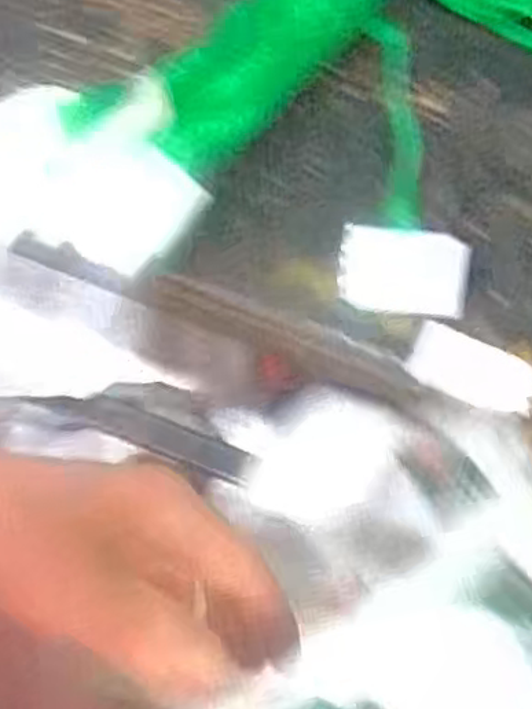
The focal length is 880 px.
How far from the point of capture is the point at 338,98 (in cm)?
51.2

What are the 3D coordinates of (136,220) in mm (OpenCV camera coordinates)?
(-63, -68, 448)

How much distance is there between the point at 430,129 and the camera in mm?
509

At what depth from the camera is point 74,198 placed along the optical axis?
0.449 m

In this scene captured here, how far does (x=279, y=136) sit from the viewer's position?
508 millimetres

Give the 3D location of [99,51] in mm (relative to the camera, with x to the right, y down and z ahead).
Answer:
(-100, -185, 544)

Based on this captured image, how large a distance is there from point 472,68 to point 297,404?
231 millimetres

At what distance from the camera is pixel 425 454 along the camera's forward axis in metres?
0.458

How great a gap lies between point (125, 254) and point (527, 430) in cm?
22.8

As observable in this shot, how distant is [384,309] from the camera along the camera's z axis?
469 millimetres

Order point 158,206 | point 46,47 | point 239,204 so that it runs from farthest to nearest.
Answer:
point 46,47 > point 239,204 > point 158,206

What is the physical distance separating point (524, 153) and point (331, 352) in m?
0.169

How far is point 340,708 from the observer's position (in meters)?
0.274

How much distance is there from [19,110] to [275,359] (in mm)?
188

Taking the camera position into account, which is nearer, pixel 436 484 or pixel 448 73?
pixel 436 484

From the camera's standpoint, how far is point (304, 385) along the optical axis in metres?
0.475

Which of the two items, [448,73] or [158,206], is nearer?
[158,206]

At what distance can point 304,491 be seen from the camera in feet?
1.532

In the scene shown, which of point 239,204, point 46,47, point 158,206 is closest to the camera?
point 158,206

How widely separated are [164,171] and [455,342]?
6.89 inches

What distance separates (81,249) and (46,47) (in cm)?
16.9

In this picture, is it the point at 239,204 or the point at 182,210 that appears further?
the point at 239,204

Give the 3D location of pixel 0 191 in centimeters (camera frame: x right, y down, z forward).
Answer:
(-13.3, -8.4, 46.2)
